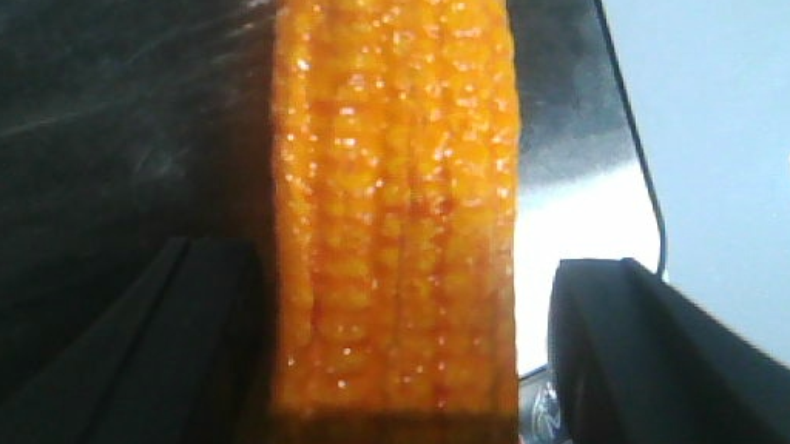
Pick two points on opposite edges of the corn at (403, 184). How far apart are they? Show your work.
True span ≈ 3.5 cm
Opposite edges: (275, 183), (514, 186)
Span in pixels = sqrt((514 - 275)^2 + (186 - 183)^2) = 239 px
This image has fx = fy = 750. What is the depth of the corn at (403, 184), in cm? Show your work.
Depth = focal length * true span / span in pixels = 750 * 3.5 / 239 = 11.0 cm
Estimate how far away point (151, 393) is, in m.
0.080
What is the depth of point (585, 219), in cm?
16.0
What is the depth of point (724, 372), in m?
0.080
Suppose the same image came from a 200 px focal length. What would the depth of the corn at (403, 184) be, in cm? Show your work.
Depth = focal length * true span / span in pixels = 200 * 3.5 / 239 = 2.9 cm
